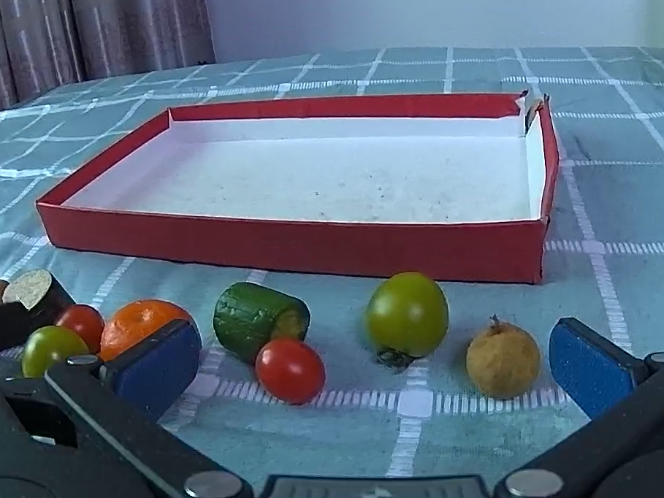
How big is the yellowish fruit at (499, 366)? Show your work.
Real size ≈ 2.9 cm
Edges: (482, 395), (522, 329)
Size in the image = √((522 − 482)² + (395 − 329)²) = 77 px
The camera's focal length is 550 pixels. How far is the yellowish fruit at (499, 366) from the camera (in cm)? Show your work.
Depth = focal length × real size ÷ size in the image = 550 × 2.9 ÷ 77 = 20.7 cm
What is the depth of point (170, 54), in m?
1.355
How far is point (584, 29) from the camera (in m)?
1.070
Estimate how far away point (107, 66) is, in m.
1.124
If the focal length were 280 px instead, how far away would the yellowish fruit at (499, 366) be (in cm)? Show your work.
Depth = focal length × real size ÷ size in the image = 280 × 2.9 ÷ 77 = 10.5 cm
